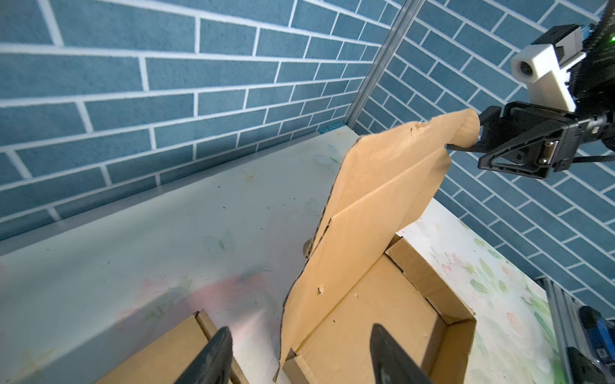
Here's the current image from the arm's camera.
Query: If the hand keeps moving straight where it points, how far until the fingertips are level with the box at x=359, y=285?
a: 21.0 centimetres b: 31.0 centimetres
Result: a: 21.0 centimetres
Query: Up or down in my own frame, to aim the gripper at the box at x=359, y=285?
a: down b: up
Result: a: down
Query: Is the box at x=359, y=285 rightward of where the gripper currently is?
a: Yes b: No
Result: a: Yes
